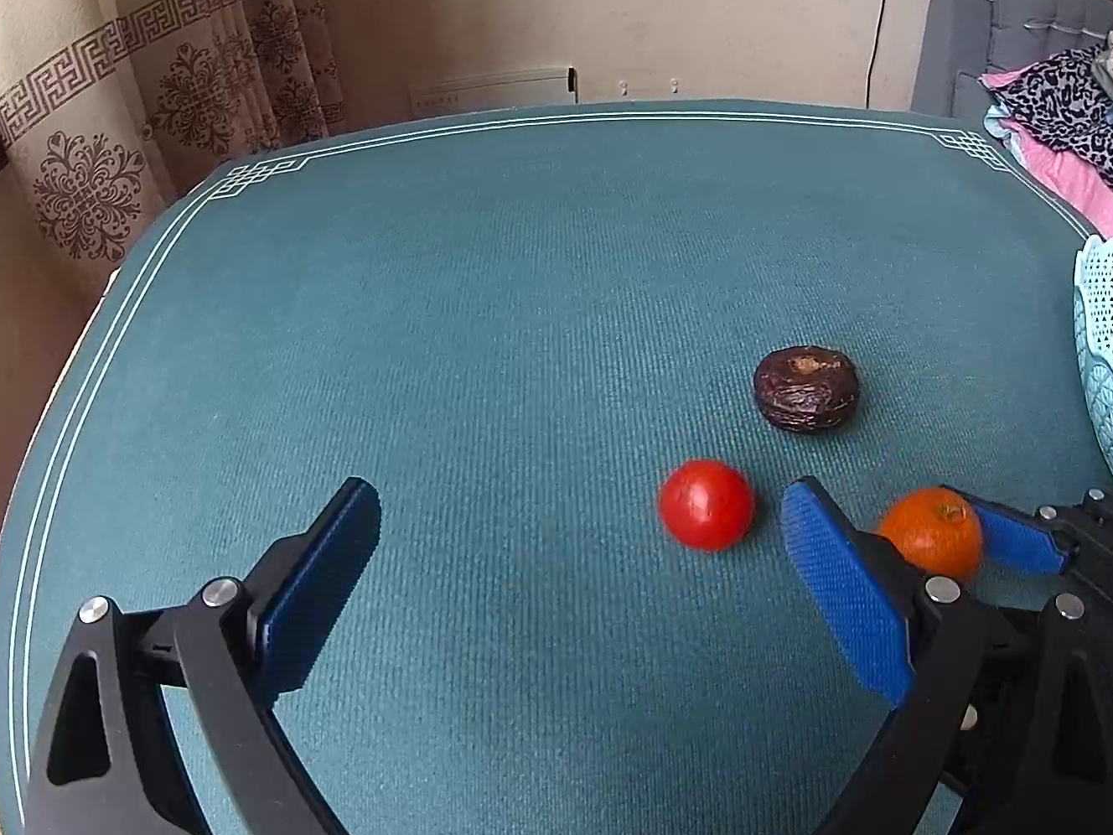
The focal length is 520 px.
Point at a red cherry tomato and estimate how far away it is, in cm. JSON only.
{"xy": [706, 504], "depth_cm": 14.8}
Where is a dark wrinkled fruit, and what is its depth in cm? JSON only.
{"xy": [803, 386], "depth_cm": 17.5}
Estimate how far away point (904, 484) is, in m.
0.166
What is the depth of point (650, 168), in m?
0.316
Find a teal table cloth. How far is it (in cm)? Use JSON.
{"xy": [500, 318], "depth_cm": 22.4}
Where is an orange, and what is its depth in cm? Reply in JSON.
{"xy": [934, 526], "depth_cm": 11.8}
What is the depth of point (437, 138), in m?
0.358
